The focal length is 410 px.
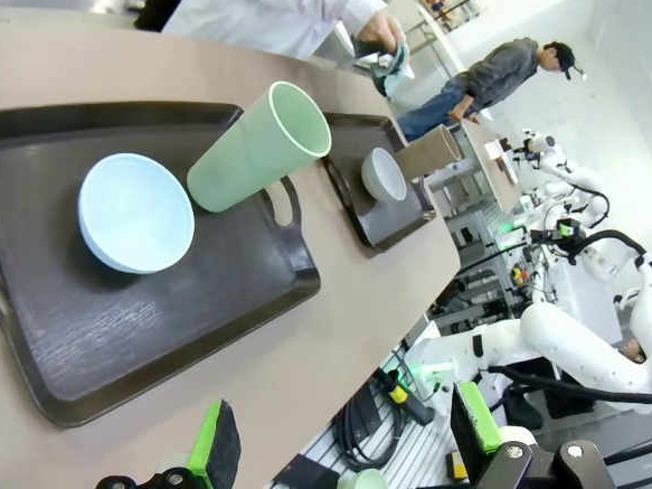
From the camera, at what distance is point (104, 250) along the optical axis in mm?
312

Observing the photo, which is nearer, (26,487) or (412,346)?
(26,487)

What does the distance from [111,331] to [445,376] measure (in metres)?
0.978

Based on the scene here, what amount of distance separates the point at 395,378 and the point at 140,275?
2.521ft

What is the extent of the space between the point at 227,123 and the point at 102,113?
9.16 inches

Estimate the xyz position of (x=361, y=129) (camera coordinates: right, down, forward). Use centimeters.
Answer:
(9.3, -29.5, 101.1)

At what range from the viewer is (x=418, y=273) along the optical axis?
1081mm

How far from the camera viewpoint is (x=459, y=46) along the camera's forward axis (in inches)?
180.39

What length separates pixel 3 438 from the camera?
0.692 feet

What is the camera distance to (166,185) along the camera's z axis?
1.272ft

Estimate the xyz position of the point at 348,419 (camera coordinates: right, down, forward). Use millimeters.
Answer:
(52, 383, 836)

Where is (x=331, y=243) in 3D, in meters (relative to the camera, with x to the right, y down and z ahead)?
(0.011, -0.002, 0.753)

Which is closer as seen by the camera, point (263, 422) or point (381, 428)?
point (263, 422)

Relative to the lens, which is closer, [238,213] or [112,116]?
[112,116]

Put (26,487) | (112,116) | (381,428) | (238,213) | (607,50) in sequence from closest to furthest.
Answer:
(26,487) < (112,116) < (238,213) < (381,428) < (607,50)

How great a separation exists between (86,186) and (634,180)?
5.545 m

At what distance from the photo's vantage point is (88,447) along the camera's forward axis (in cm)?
27.3

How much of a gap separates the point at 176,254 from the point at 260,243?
207mm

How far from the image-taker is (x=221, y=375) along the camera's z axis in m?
0.439

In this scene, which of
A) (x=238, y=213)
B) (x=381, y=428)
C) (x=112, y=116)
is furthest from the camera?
(x=381, y=428)

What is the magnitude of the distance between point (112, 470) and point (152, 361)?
114 millimetres

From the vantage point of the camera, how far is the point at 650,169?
3867 mm

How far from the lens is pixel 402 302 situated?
0.938m
